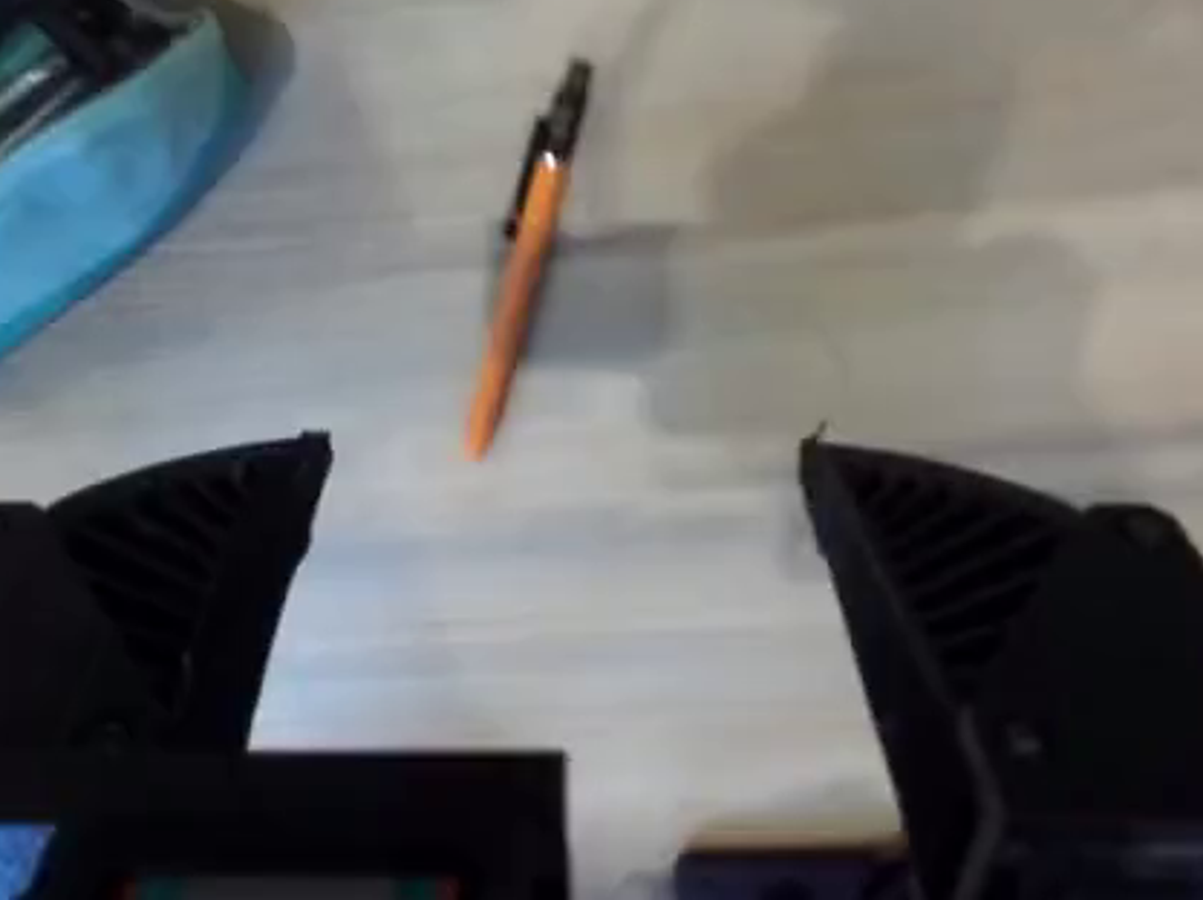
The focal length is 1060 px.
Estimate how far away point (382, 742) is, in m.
0.43
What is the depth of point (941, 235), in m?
0.34
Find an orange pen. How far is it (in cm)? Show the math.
Location: (555, 131)
Endpoints: (475, 458), (572, 63)
Span in pixels = sqrt((572 - 475)^2 + (458 - 63)^2) = 407 px
Actual span: about 14.2 cm
Distance = focal length * actual span / span in pixels = 1060 * 14.2 / 407 = 37.0 cm
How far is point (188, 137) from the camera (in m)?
0.33
